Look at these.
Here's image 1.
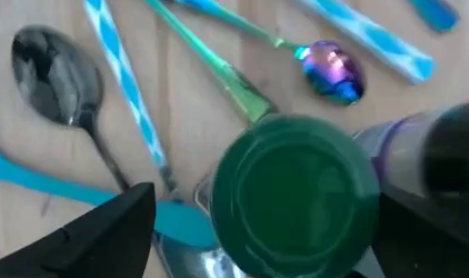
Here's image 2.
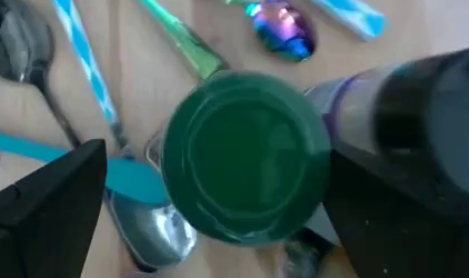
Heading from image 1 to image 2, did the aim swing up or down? down
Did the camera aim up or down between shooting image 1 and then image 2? down
